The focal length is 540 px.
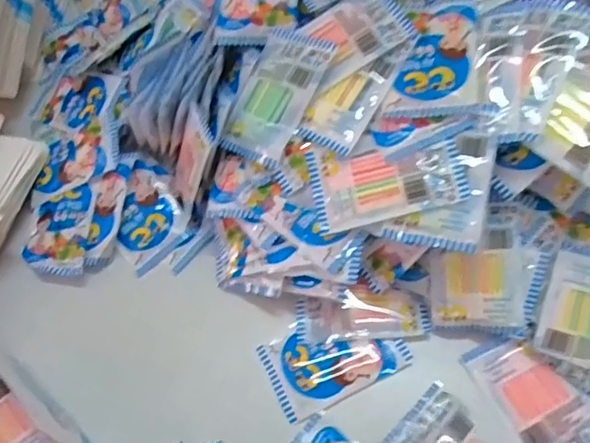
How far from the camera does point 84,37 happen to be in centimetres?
55.8

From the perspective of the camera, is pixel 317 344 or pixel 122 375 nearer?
pixel 317 344

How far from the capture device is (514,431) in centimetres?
38.5

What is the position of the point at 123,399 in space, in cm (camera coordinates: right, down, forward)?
(-16.2, 16.9, 50.9)

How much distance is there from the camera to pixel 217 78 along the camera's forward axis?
1.438 feet

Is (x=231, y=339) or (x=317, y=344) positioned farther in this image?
(x=231, y=339)

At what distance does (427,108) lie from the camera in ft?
1.229

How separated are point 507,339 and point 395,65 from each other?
0.222m

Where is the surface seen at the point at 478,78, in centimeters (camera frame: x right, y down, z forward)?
(12.7, -9.8, 37.1)

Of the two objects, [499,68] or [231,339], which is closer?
[499,68]

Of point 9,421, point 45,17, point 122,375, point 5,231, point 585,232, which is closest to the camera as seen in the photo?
point 9,421

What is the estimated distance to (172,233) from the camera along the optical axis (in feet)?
1.513

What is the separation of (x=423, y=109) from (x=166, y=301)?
1.022 feet

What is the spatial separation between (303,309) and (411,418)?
112mm

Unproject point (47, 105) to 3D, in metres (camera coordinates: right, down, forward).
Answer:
(-0.246, -0.115, 0.532)

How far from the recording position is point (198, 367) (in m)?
0.552

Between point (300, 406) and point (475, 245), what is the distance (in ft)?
0.562

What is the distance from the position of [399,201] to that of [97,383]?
325 millimetres

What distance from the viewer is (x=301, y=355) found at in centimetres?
40.9

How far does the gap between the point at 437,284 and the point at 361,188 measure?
0.101 metres

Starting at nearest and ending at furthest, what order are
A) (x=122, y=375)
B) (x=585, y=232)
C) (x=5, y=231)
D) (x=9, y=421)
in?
(x=9, y=421) → (x=585, y=232) → (x=5, y=231) → (x=122, y=375)

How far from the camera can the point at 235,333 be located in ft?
1.866

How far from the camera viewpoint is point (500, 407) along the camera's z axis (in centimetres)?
39.3
